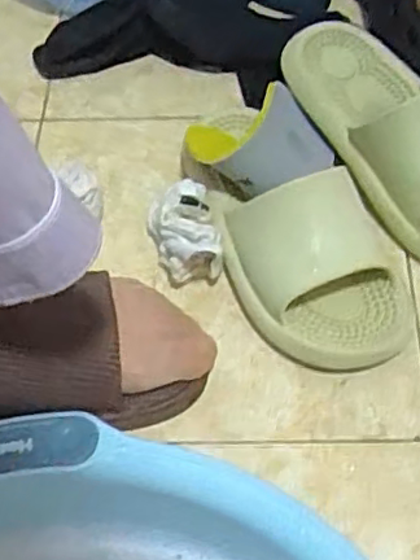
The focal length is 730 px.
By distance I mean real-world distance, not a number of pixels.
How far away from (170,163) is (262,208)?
168 millimetres

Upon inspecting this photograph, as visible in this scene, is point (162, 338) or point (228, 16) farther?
point (228, 16)

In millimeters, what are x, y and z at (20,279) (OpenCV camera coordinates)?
(-89, 0, 348)

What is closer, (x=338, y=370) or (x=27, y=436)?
(x=27, y=436)

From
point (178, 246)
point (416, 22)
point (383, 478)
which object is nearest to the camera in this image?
point (383, 478)

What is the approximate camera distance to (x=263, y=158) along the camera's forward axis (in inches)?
20.69

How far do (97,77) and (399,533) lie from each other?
1.587 ft

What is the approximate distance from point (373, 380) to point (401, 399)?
2.3 cm

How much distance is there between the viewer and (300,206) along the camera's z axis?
1.589ft

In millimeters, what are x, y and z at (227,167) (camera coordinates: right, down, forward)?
(13, -81, 538)

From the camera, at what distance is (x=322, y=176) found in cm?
49.5

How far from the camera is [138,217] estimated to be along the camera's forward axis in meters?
0.614

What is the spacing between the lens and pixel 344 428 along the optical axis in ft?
1.612

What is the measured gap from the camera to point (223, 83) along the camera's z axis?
68.2cm

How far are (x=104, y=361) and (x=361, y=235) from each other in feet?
0.606

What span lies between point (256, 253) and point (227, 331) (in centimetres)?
7.2

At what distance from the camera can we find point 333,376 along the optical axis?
1.673ft

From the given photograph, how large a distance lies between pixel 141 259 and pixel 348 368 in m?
0.193

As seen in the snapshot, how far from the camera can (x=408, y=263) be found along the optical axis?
0.558 m

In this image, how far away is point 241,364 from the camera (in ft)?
1.707

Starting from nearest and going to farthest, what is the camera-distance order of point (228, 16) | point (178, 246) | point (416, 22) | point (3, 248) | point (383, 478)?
1. point (3, 248)
2. point (383, 478)
3. point (178, 246)
4. point (416, 22)
5. point (228, 16)

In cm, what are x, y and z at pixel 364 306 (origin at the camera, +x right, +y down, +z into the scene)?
(11.0, 1.9, 51.8)

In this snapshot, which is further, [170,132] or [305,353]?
[170,132]
